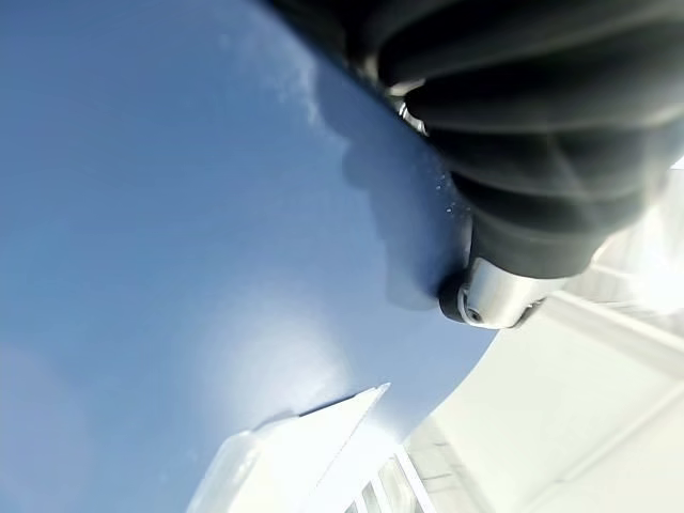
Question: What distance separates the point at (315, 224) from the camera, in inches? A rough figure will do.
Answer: 3

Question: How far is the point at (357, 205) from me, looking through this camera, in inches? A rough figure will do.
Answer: 3

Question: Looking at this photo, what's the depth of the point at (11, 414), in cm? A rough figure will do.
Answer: 6

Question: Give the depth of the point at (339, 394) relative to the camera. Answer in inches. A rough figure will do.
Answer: 5

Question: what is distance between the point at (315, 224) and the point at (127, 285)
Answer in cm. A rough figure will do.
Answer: 4

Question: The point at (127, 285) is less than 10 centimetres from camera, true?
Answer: yes

